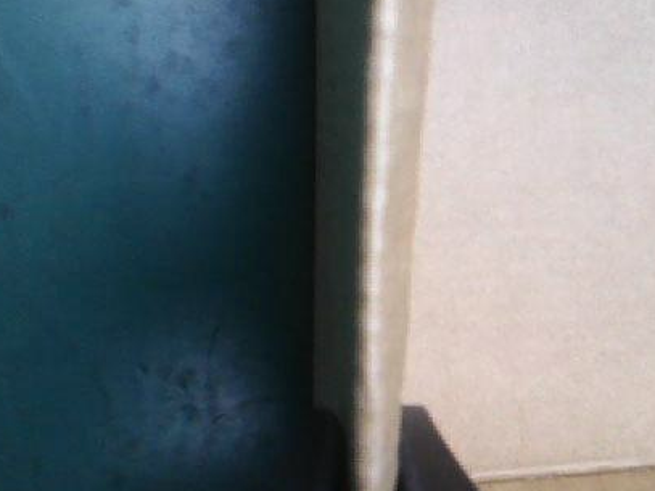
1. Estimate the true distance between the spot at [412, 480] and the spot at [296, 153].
approx. 9.1cm
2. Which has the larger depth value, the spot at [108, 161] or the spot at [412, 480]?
the spot at [108, 161]
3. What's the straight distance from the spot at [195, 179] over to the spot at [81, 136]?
approx. 2.3cm
